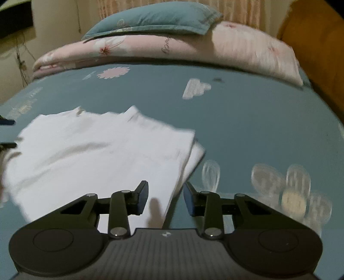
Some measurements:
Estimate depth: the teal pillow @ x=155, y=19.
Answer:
Maybe 49.6 centimeters.
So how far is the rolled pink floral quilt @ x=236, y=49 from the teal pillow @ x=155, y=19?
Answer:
Around 35.0 centimeters.
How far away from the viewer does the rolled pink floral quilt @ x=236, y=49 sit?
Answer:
About 48.7 centimeters from the camera.
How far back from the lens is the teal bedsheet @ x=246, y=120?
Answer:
Close to 29.6 centimeters.
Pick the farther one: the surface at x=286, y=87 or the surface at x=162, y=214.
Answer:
I think the surface at x=286, y=87.
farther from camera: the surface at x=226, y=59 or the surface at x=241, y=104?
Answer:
The surface at x=226, y=59 is the farther one.
